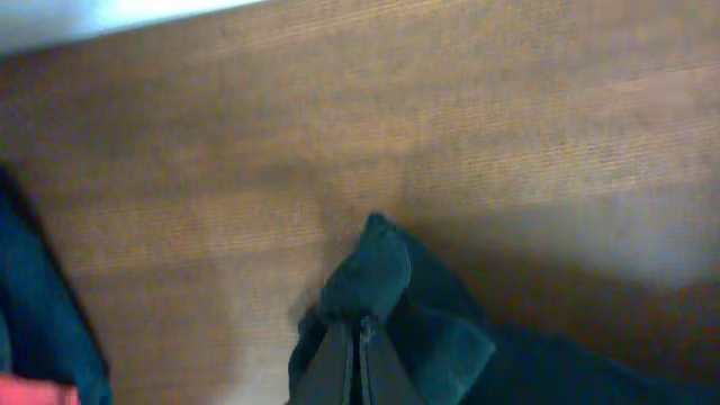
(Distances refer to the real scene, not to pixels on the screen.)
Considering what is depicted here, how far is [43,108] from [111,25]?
7.0 cm

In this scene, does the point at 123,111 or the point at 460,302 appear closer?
the point at 460,302

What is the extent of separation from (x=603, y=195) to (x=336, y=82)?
0.162 m

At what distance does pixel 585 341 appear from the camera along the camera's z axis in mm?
197

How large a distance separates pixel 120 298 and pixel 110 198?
2.44 inches

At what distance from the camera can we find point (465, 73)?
20.7cm

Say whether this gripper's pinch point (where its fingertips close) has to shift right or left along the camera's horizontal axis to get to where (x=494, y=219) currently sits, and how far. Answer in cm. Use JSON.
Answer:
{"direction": "right", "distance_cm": 7.5}

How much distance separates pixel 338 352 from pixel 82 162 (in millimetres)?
237

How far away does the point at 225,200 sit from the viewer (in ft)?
0.714

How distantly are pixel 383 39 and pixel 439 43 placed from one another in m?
0.032

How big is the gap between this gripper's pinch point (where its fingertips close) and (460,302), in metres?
0.117

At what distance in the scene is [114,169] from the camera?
22.5 cm

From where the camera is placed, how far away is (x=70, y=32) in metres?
0.223

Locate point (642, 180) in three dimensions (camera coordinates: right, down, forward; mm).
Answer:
(153, -12, 197)

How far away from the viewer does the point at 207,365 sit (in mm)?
216

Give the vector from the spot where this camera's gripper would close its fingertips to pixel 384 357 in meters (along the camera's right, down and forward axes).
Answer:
(0.005, -0.004, -0.026)

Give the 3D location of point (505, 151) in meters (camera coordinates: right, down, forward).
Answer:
(0.080, -0.029, 0.204)

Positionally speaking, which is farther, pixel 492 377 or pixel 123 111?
pixel 123 111

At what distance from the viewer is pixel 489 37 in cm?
20.6

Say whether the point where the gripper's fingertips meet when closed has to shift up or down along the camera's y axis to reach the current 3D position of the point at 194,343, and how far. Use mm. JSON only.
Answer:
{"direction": "down", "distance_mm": 50}

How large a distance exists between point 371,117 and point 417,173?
0.138ft

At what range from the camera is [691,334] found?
19.3 centimetres

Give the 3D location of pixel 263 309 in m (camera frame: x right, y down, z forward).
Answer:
(-0.057, 0.063, 0.214)

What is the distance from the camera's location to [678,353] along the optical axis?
0.193 metres

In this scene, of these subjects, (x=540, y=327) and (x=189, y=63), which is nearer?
(x=540, y=327)
